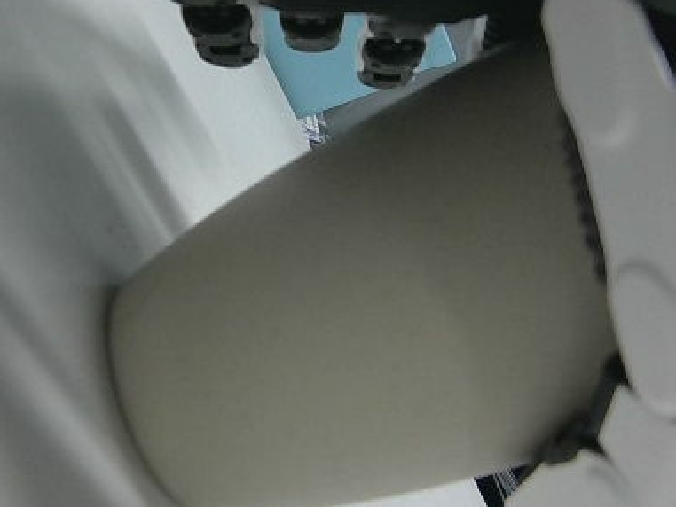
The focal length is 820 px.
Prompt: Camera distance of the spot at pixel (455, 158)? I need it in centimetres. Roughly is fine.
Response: 11

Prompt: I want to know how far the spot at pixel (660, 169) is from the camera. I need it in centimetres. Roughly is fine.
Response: 8

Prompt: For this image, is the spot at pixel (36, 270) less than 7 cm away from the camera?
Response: no

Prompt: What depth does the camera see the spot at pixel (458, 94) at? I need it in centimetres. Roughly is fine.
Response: 12

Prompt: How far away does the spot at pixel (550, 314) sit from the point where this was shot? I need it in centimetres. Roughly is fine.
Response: 11

